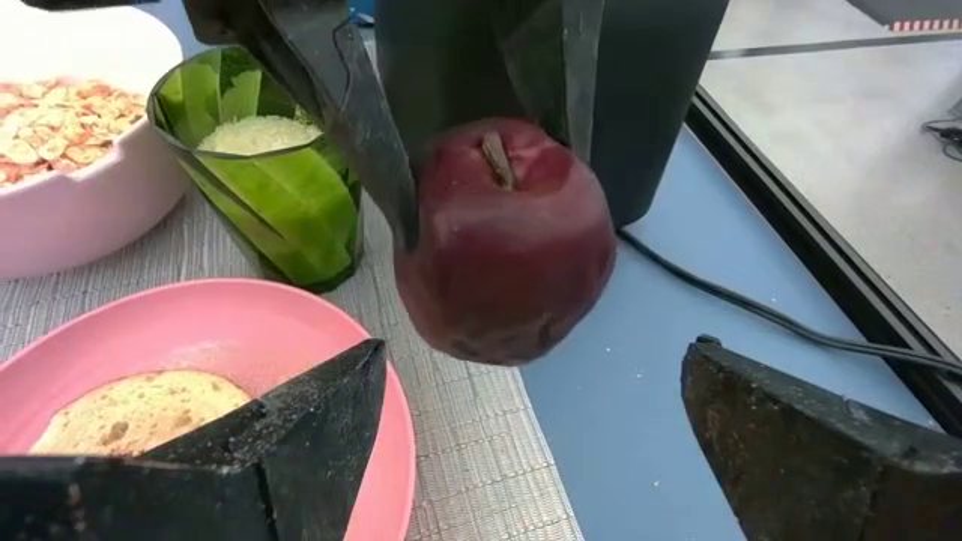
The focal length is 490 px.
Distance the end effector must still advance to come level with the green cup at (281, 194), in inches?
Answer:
4.3 inches
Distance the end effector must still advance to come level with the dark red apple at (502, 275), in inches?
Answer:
0.6 inches
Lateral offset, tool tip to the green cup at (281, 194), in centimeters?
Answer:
left: 9.7 centimeters
